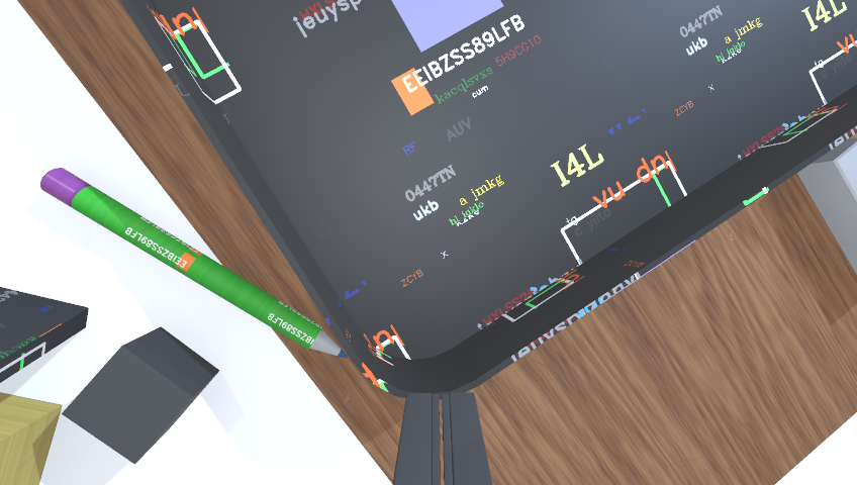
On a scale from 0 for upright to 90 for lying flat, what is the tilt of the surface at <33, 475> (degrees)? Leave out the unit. 0
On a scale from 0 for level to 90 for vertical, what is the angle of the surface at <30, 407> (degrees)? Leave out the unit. 90
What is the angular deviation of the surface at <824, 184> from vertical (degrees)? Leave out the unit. 0
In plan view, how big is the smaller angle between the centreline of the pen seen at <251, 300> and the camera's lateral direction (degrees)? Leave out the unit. 34
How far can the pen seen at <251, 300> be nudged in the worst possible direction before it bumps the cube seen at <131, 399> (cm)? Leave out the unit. 2.4
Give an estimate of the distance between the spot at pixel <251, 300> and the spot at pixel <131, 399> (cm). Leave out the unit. 4.8
